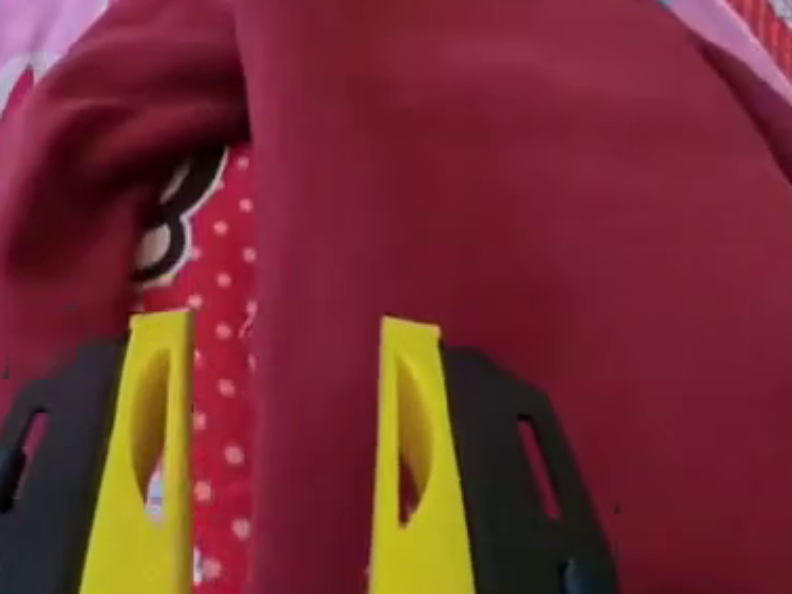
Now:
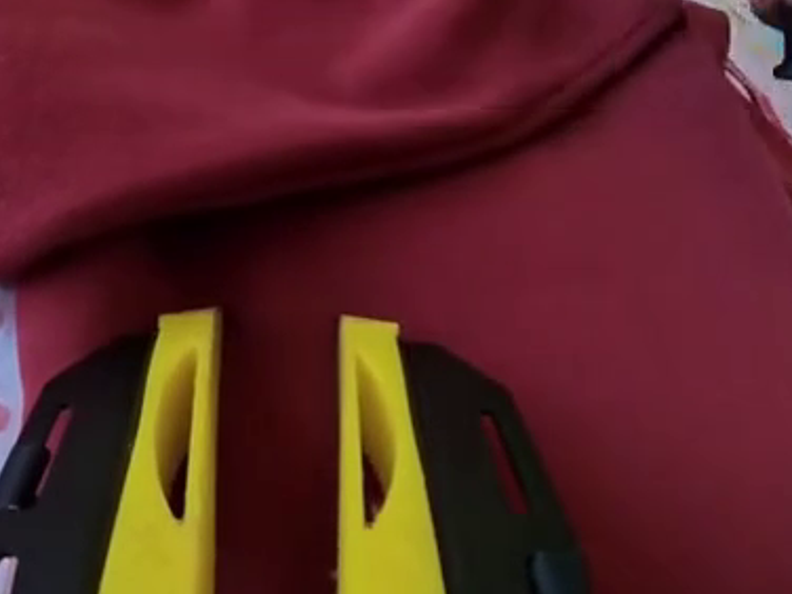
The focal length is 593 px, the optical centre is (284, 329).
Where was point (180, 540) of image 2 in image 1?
moved
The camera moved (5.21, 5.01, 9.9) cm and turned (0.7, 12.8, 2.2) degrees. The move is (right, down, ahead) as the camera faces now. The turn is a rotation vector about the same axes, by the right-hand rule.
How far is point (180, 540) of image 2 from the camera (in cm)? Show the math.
Same point in image 1: it moved, so can't triangulate
Depth by eye ≈ 7.7 cm
